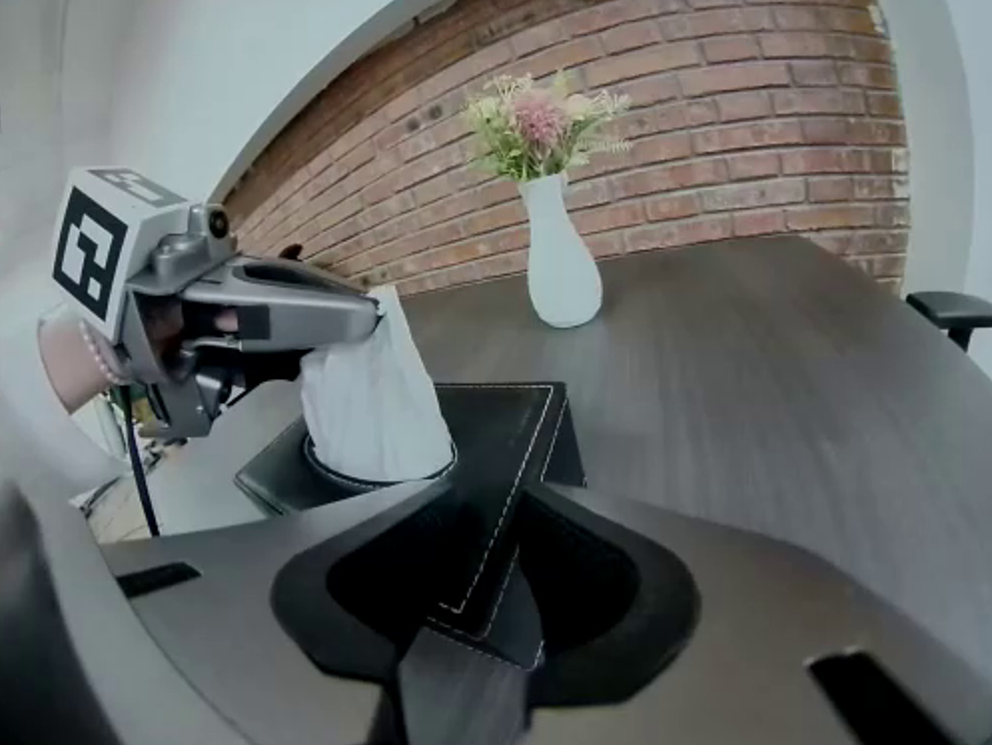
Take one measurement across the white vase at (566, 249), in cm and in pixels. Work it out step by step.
True span ≈ 8.4 cm
Edge pixels: (527, 258), (588, 245)
Apparent span = √((588 - 527)² + (258 - 245)²) = 62 px
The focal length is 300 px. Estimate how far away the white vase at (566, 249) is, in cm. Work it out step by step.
Depth = focal length × true span / apparent span = 300 × 8.4 / 62 = 40.6 cm
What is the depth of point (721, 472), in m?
0.170
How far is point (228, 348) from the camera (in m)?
0.132
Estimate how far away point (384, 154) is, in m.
0.728
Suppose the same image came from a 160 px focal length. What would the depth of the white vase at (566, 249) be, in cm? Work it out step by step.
Depth = focal length × true span / apparent span = 160 × 8.4 / 62 = 21.7 cm
